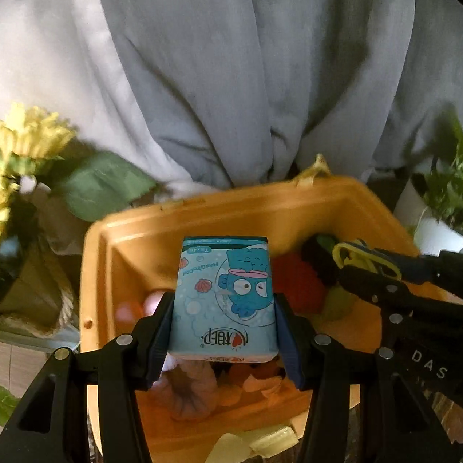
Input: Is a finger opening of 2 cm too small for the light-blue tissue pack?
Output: Yep
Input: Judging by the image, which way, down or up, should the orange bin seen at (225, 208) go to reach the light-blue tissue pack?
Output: down
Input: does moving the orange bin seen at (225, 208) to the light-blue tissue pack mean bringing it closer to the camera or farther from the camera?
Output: closer
